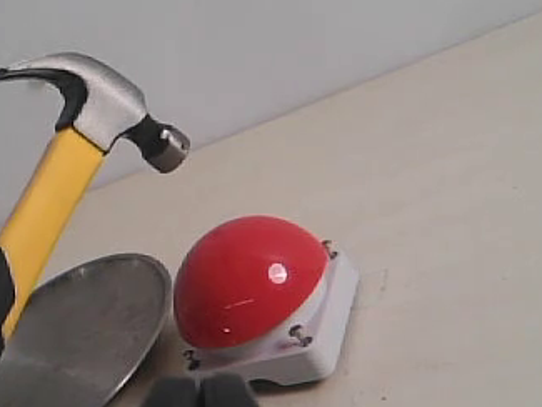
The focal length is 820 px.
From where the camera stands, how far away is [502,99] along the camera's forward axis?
1.883 feet

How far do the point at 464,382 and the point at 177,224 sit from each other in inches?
12.83

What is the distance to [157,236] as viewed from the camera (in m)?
0.662

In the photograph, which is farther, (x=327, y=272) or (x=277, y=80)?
(x=277, y=80)

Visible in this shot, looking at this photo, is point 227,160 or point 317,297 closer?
point 317,297

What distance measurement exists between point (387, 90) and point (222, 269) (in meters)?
0.291

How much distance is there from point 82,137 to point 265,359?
147 mm

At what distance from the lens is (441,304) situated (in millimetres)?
436

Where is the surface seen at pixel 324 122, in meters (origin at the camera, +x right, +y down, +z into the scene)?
(0.043, -0.066, 0.680)

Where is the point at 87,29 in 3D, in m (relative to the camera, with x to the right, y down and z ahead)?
(-0.163, -0.155, 0.719)

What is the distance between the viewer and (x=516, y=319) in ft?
1.324

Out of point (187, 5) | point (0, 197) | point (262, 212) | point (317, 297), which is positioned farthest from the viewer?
point (0, 197)

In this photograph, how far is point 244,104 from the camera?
74.0cm

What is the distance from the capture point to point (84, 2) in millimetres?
703

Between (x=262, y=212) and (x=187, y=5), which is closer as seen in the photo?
(x=262, y=212)

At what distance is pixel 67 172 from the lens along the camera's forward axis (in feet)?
1.290

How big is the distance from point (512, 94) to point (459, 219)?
0.130 m

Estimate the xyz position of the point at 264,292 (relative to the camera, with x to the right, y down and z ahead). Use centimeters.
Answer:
(-0.4, 4.6, 42.4)

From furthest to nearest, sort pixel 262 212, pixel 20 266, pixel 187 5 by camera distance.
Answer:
pixel 187 5
pixel 262 212
pixel 20 266

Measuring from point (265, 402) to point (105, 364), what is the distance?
0.153 meters

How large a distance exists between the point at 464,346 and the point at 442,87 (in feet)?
0.908

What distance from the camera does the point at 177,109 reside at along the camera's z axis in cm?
75.5

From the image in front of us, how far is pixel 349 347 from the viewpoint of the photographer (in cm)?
44.1
